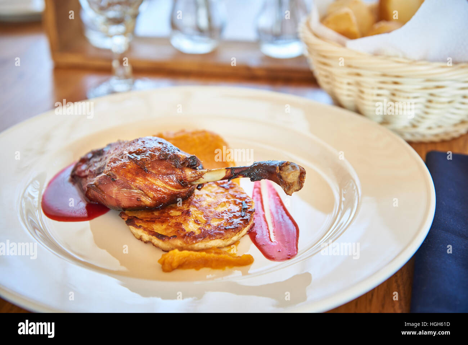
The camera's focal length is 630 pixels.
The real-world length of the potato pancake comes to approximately 8.5 centimetres.
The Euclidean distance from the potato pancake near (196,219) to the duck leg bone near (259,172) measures 5.4 centimetres.
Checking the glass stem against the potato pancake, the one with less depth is the potato pancake.
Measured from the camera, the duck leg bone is 42.9 centimetres away.
